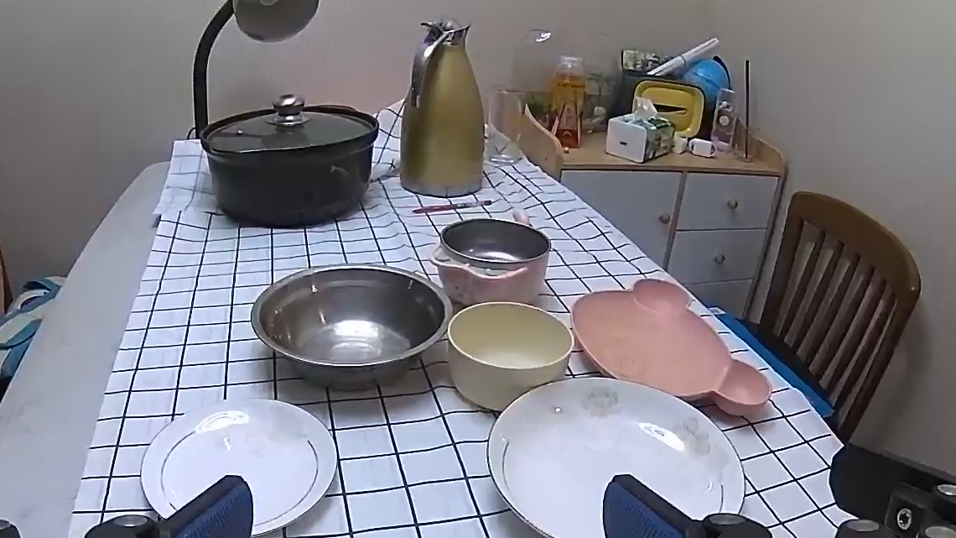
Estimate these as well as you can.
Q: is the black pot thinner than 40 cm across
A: yes
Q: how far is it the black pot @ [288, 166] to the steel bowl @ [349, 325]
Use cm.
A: 28.6
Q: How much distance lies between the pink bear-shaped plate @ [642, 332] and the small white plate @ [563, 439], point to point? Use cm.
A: 20.5
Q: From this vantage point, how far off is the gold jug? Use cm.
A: 92.6
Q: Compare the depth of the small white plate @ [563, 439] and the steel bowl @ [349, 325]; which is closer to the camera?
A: small white plate
